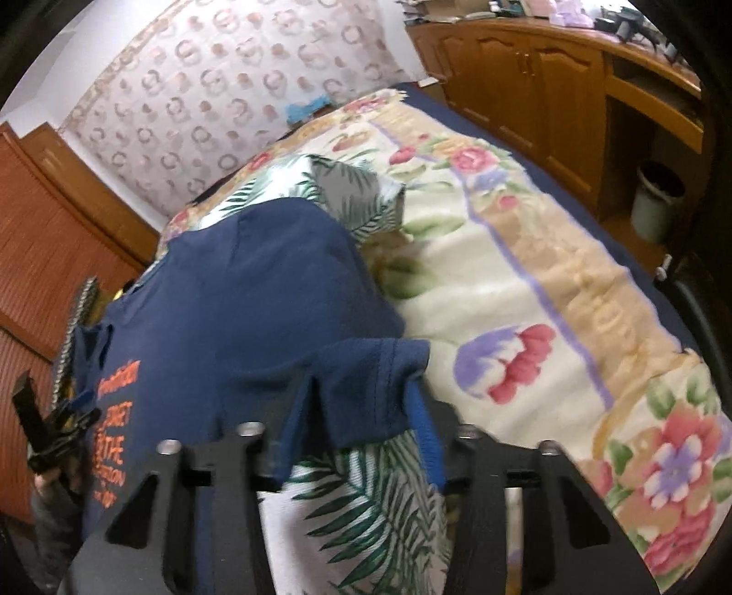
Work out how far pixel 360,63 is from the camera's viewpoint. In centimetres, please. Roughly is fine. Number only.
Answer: 136
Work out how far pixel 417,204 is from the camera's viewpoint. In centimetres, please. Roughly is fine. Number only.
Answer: 54
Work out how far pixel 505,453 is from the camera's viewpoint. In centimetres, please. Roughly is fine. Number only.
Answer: 7
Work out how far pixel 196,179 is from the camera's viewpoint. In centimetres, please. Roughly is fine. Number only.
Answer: 174
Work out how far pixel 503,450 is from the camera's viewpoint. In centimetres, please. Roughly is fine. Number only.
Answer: 7
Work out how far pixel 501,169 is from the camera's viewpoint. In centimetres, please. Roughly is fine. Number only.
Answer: 50
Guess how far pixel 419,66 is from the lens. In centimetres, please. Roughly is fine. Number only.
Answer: 142
